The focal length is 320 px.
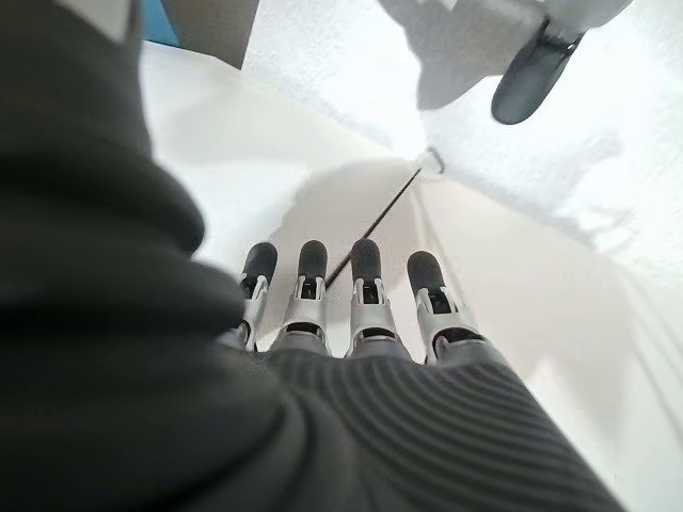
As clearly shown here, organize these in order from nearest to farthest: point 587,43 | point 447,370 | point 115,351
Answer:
point 115,351 < point 447,370 < point 587,43

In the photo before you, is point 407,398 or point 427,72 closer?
point 407,398

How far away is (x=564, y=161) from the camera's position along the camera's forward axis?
0.466m

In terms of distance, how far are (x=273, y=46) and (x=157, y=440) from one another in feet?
2.058

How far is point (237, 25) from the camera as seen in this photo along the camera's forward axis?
1.741 ft

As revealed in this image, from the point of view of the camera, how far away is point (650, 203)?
444mm

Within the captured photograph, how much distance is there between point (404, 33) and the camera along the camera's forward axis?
46.6 centimetres

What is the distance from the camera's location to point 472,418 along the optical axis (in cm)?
6.2

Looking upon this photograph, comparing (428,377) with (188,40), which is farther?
(188,40)

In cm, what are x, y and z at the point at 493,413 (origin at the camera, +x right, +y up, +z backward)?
(3.6, -3.0, -6.3)

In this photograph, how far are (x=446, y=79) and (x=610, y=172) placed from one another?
271 millimetres

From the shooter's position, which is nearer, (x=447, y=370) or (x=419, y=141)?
(x=447, y=370)

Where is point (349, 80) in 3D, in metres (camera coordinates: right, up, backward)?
(0.058, 0.295, -0.518)

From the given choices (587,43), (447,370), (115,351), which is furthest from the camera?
(587,43)

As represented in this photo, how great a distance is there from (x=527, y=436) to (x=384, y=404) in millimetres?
26

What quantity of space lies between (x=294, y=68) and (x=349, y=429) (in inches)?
23.63

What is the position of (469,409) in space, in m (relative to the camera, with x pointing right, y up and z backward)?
(0.031, -0.030, -0.063)

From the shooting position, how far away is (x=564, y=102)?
1.462 ft

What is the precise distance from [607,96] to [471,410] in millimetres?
582

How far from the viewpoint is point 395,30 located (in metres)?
0.469

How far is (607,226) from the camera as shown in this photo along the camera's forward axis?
47.9cm

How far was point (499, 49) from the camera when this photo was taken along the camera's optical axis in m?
0.445

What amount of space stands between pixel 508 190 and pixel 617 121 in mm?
156
